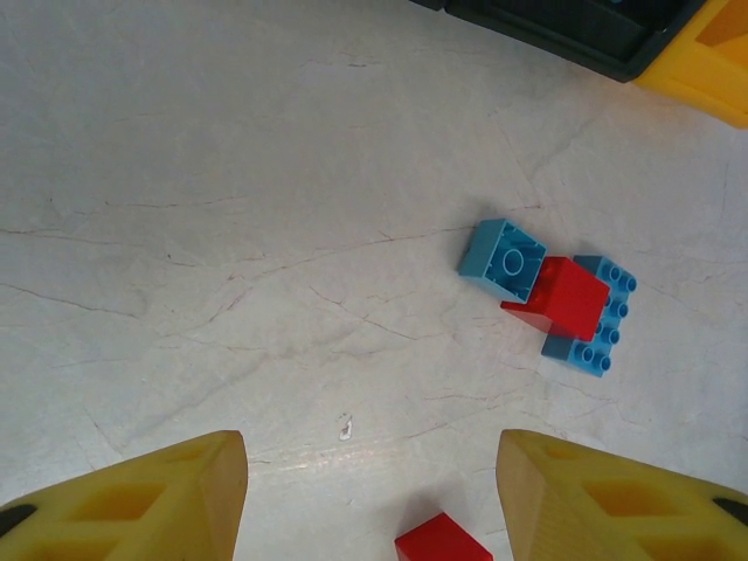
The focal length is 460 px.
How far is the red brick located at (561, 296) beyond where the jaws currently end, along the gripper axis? Estimated 0.132 meters.
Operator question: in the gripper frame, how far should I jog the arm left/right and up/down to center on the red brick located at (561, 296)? You'd move 0.096 meters right and 0.033 meters down.
